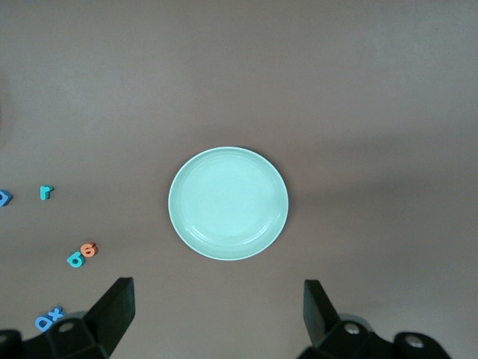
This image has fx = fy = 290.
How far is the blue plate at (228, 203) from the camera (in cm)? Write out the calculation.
Real size ≈ 19.8 cm
Edges: (168, 203), (287, 203)
Apparent size = 287 − 168 = 119 px
Depth = focal length × real size ÷ apparent size = 290 × 19.8 ÷ 119 = 48.3 cm
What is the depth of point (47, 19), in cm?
43.1
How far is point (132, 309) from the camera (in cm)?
15.3
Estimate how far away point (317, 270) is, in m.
0.535
